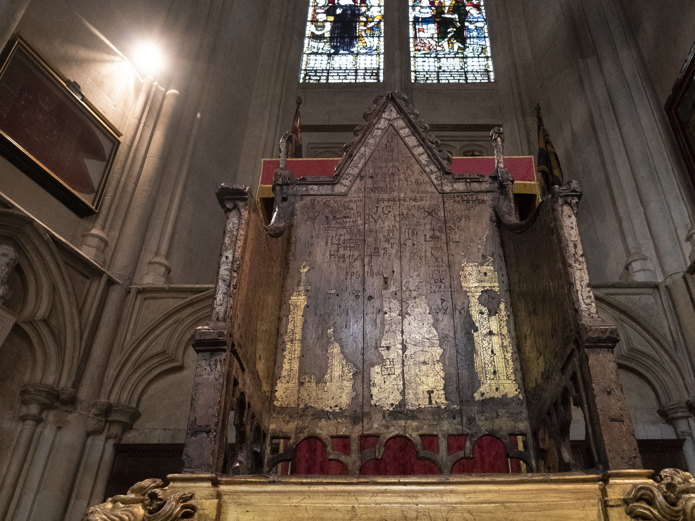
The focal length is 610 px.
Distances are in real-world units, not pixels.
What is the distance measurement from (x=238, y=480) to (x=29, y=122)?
17.2 ft

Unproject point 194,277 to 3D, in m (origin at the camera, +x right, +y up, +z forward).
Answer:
(-1.76, -0.22, 7.33)

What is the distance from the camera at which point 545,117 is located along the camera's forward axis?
31.0 ft

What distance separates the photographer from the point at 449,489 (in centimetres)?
169

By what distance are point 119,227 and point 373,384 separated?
4.59 metres

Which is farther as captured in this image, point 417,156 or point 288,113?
point 288,113

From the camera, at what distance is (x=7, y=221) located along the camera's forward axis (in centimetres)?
530

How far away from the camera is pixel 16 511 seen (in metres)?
4.86

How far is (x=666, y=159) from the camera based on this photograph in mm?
6737

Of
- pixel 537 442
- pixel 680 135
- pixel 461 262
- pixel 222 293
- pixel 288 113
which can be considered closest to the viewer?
pixel 222 293

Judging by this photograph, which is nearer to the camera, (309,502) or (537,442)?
(309,502)

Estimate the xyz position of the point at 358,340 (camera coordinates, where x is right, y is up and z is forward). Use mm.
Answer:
(65, -406, 3048)

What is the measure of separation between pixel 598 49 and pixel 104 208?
6570mm

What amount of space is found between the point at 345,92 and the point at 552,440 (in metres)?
8.66

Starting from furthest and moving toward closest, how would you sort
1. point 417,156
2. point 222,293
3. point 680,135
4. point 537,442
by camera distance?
point 680,135, point 417,156, point 537,442, point 222,293

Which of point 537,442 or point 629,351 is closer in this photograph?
point 537,442

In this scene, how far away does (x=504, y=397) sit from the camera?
2.79 meters

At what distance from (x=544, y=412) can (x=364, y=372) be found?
0.88 meters

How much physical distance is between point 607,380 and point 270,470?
142 centimetres

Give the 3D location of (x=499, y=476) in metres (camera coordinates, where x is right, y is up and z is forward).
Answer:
(0.45, -0.63, 1.72)

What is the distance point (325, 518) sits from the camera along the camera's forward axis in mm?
1669

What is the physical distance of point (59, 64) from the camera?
652cm

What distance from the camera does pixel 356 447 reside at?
2.67 metres
